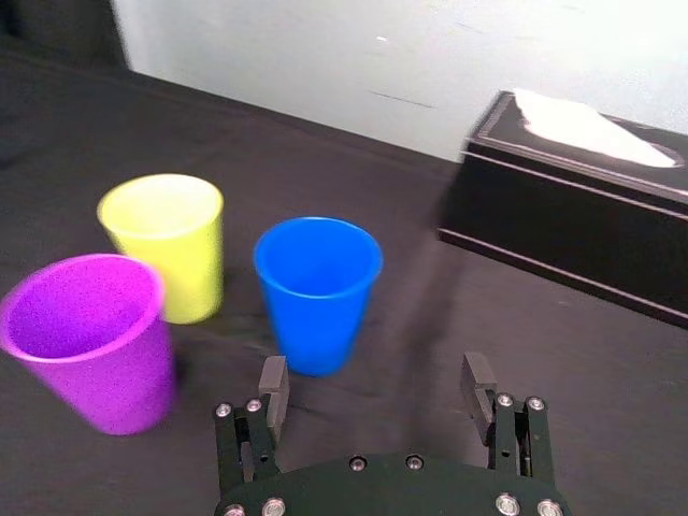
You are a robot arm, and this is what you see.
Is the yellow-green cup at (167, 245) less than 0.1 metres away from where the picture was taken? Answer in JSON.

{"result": false}

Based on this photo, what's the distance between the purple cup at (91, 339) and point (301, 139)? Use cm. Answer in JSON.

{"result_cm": 33.6}

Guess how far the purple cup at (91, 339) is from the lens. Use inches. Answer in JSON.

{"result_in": 9.0}

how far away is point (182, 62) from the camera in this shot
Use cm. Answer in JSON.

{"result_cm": 91.5}

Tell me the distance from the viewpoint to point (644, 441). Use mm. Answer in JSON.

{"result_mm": 248}

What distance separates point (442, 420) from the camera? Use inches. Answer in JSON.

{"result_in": 9.8}

